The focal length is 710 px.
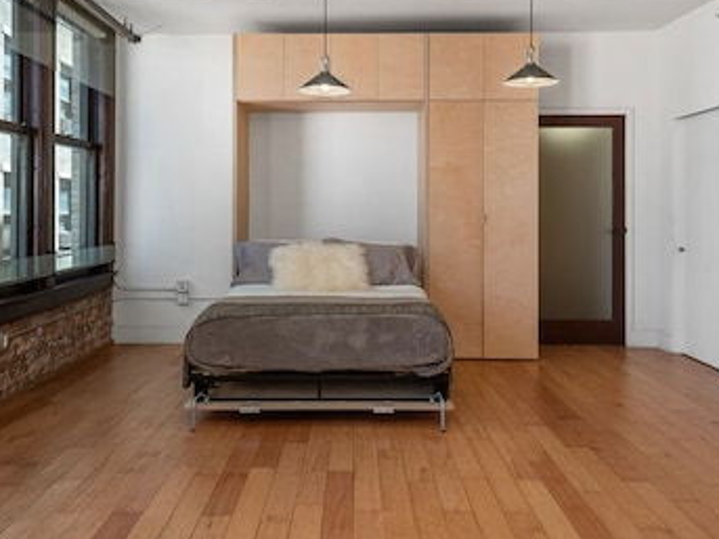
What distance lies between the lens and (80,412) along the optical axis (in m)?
4.27

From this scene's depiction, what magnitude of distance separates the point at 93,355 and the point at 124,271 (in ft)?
2.89

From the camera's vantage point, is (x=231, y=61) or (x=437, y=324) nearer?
(x=437, y=324)

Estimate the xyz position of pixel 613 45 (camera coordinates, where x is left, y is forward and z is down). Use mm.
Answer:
(-2257, 6416, -2019)

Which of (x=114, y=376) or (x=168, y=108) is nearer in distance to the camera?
(x=114, y=376)

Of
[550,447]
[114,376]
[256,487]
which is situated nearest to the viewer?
[256,487]

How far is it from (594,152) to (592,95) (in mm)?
507

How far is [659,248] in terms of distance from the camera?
653 centimetres

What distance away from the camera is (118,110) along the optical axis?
6199mm

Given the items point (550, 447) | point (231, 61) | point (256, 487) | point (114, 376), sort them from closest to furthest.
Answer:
point (256, 487)
point (550, 447)
point (114, 376)
point (231, 61)

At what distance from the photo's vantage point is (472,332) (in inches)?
236

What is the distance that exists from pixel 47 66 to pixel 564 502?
13.4 ft

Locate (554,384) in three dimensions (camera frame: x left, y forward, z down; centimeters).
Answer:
(-135, 525, 79)

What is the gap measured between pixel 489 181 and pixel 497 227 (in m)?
0.38

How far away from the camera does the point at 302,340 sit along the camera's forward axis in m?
4.13

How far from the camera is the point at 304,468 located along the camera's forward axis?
3512mm

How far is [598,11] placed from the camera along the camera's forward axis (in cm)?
572

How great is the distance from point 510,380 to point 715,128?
2527 millimetres

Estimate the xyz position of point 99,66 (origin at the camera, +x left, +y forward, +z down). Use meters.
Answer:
(2.18, 5.65, -1.70)

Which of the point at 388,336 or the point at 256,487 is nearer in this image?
the point at 256,487

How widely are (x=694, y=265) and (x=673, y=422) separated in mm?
2122

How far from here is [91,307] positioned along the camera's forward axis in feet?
18.9

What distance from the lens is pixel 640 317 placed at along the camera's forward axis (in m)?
6.62
